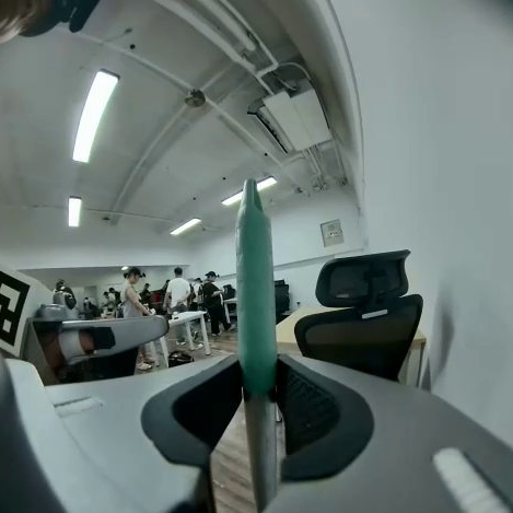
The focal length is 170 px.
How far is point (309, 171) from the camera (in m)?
3.017
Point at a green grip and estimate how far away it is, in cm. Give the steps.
Pixel: (254, 234)
Opposite edges: (237, 287), (272, 286)
Size in the image = √((272 − 237)² + (287 − 286)²) = 35 px
Real size ≈ 2.1 cm
Depth = focal length × real size / size in the image = 170 × 2.1 / 35 = 10.2 cm
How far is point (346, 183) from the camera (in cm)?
322.7
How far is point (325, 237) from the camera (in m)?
3.580
